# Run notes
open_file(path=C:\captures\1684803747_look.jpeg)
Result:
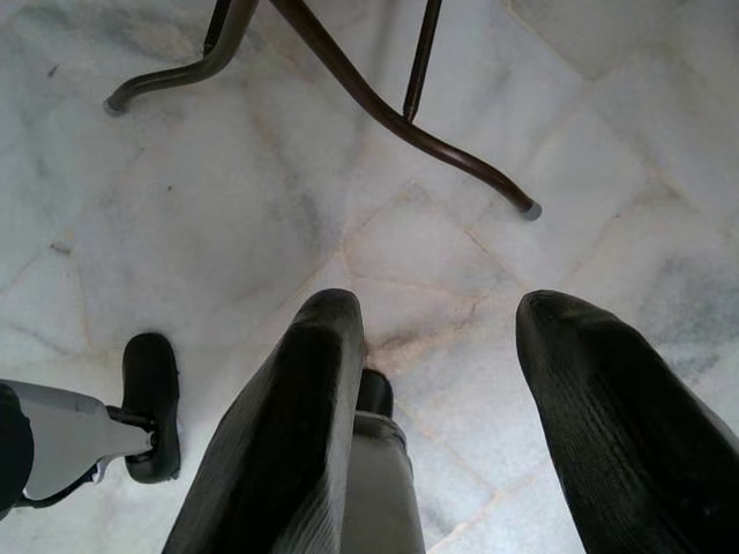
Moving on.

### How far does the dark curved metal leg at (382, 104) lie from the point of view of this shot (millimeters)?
515 millimetres

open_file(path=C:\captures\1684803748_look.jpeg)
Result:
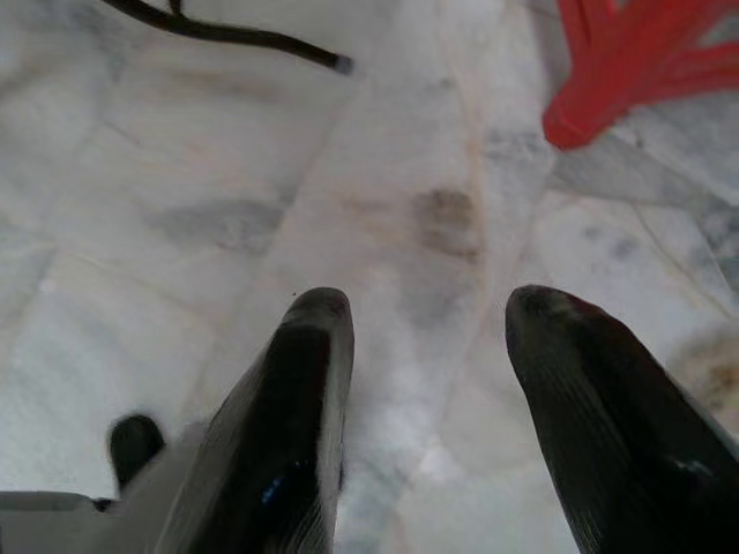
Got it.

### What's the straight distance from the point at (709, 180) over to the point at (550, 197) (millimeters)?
239 millimetres

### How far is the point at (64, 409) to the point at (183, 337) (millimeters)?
189 millimetres

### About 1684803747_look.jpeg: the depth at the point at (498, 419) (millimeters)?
642 millimetres

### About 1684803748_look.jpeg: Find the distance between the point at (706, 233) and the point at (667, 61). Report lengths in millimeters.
300 millimetres

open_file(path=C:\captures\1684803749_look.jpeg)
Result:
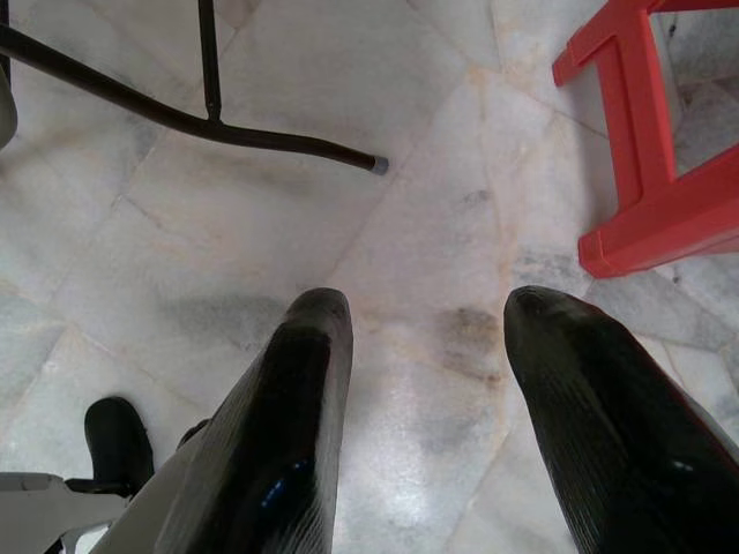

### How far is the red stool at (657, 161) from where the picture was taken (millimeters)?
532 millimetres

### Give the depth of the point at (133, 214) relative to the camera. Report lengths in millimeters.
673 millimetres

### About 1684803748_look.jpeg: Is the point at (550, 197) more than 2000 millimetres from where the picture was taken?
no

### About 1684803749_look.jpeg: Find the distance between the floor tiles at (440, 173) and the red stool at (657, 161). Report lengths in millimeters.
273 millimetres

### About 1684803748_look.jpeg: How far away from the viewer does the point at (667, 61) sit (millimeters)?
513 millimetres

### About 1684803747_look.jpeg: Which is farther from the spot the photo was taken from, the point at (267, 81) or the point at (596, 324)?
the point at (267, 81)

